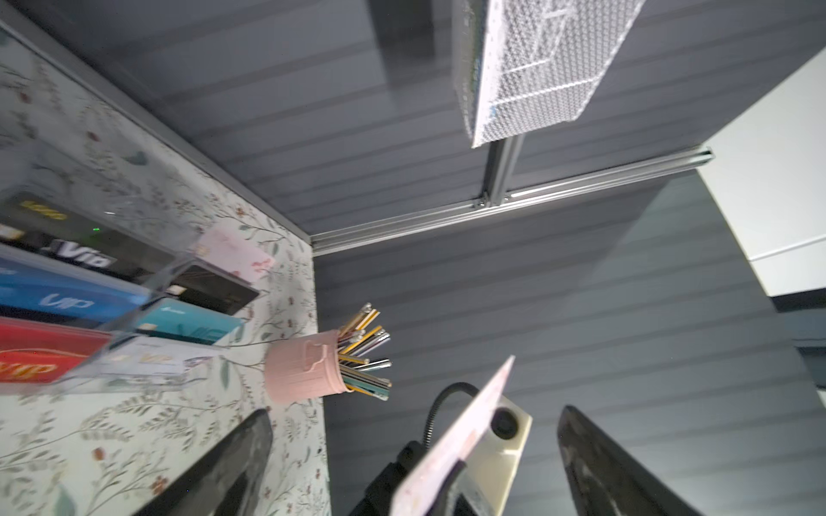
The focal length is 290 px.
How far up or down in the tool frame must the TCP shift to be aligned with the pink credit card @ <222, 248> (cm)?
For the arm to point straight at the pink credit card @ <222, 248>, its up/down shift in the gripper's frame is 2.2cm down.
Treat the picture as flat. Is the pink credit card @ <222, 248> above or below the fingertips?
In the picture, the pink credit card @ <222, 248> is above the fingertips.
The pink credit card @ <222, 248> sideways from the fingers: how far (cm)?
The lateral offset of the pink credit card @ <222, 248> from the gripper fingertips is 17.0cm to the left.
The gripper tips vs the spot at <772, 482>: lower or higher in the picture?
The gripper tips are higher in the picture.
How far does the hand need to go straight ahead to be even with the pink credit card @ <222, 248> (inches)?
To be level with the pink credit card @ <222, 248>, the gripper must still advance 7.1in.
